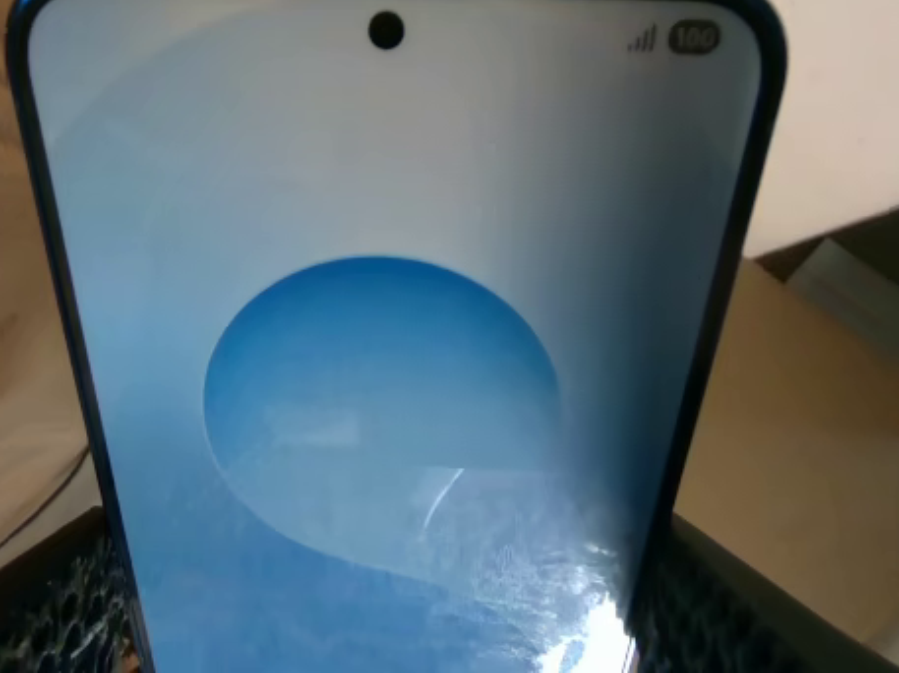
Q1. Is the separation between the phone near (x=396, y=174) and the tool tip below 0.02 m? Reply YES or NO.
A1. NO

